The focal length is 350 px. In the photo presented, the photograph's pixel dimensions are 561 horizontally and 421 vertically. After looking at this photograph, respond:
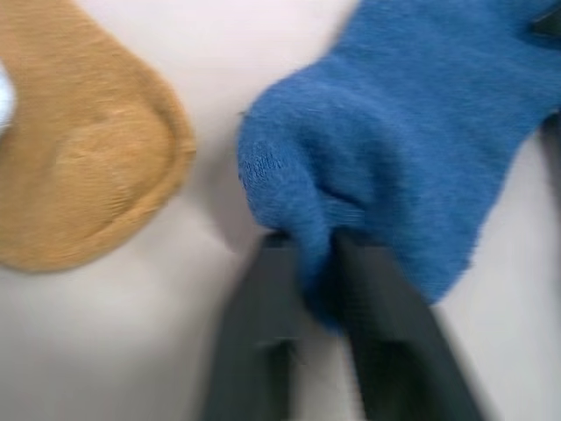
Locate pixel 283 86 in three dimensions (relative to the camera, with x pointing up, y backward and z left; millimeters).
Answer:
(37, -101, -1)

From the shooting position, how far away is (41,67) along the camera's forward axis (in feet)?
0.379

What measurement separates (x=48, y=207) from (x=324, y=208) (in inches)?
3.05

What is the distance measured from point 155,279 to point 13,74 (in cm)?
8.5

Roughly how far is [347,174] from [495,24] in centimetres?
10.2

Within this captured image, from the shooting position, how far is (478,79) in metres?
0.122

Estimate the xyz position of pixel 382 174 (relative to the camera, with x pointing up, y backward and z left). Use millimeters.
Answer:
(10, -93, -28)

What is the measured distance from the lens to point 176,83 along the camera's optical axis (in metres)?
0.118

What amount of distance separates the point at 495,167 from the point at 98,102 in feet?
0.429

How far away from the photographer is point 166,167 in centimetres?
10.5

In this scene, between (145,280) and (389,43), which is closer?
(145,280)

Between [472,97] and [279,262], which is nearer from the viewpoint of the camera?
[279,262]

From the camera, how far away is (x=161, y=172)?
10.5 cm

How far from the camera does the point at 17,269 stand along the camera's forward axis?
9.4 centimetres

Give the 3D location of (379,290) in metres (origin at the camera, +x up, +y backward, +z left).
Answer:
(-0.015, -0.068, -0.020)

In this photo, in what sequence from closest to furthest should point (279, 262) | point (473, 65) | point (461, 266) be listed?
point (279, 262), point (461, 266), point (473, 65)

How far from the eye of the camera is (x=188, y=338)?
9.1 centimetres

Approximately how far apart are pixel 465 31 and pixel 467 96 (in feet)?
0.113

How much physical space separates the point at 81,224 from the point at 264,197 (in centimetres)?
5.3

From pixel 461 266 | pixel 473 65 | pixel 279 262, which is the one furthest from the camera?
pixel 473 65

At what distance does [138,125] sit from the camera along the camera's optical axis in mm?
108

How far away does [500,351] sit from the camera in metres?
0.095
